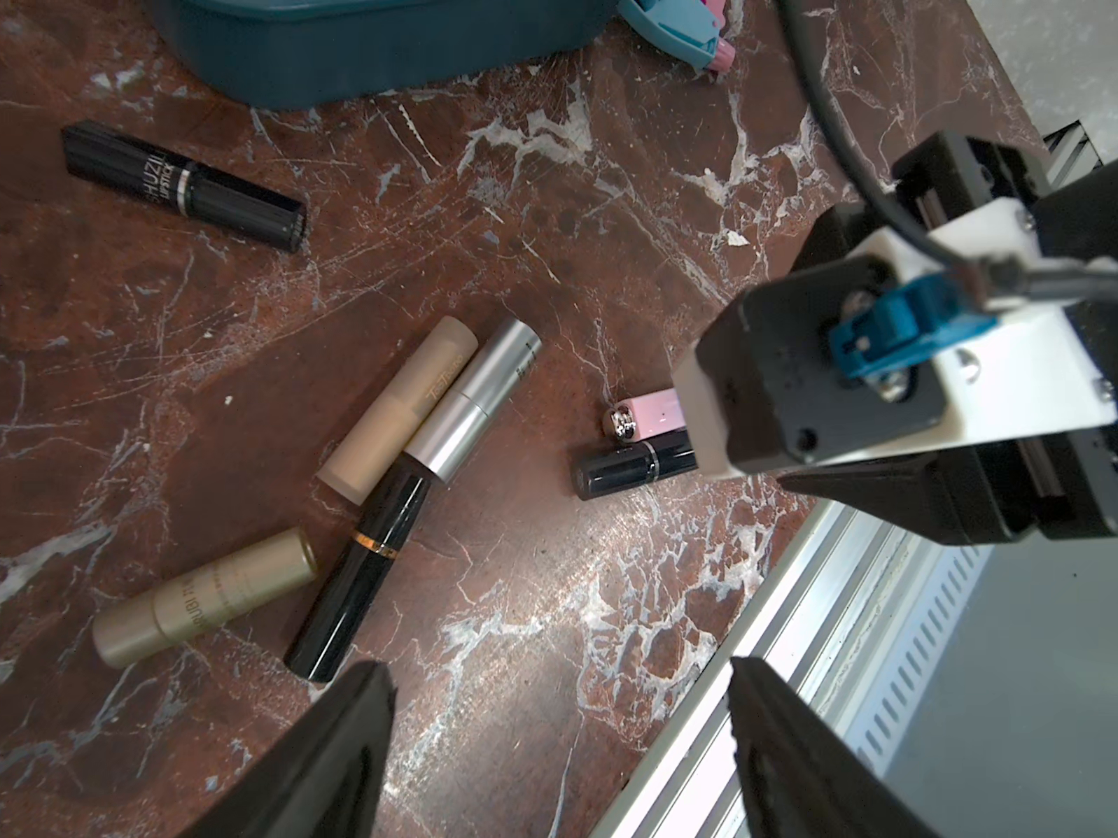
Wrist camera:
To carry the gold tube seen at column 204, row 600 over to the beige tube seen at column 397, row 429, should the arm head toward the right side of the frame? yes
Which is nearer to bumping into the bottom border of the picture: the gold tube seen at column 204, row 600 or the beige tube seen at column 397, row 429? the gold tube
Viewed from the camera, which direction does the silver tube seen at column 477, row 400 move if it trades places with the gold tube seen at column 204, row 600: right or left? left
